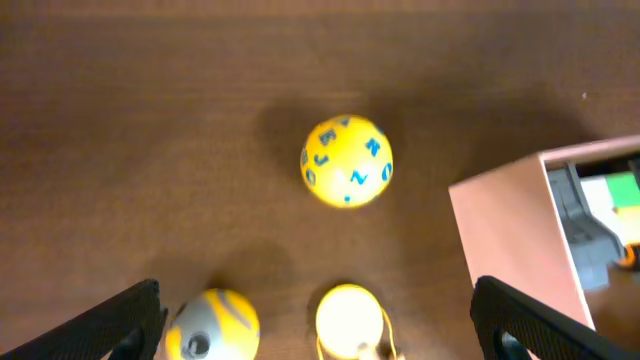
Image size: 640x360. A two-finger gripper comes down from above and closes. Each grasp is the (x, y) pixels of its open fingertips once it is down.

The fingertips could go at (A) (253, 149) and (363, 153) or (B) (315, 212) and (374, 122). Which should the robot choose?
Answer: B

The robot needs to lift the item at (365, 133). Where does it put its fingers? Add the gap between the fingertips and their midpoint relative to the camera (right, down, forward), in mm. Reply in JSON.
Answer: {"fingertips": [[294, 134], [395, 196]], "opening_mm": 89, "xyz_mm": [18, -11, 244]}

